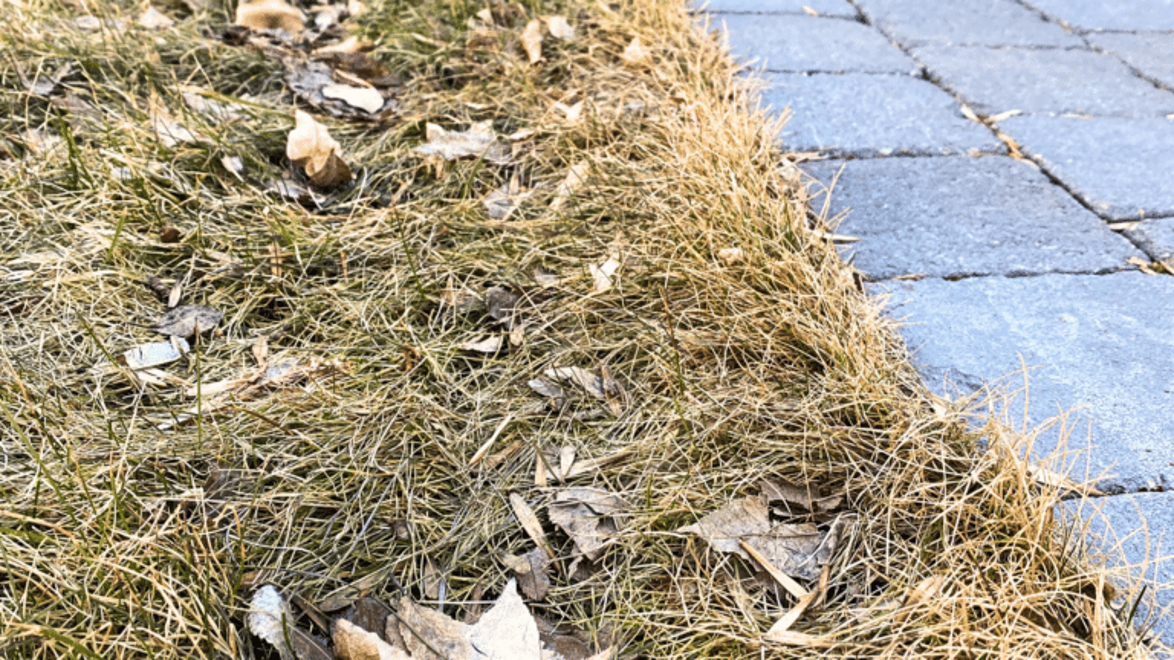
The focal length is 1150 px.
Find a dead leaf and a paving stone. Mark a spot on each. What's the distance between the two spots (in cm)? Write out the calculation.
Dead leaf: at (762, 537), depth ≈ 50.0 cm
Paving stone: at (963, 220), depth ≈ 70.0 cm
Gap in the image plane ≈ 21.9 cm
Depth gap = 70.0 - 50.0 = 20.0 cm
Total distance = sqrt(gap in the image plane^2 + depth gap^2) = sqrt(21.9^2 + 20.0^2) = 29.7 cm
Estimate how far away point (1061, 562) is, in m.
0.469
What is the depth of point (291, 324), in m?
0.609
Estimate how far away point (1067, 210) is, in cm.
71.5
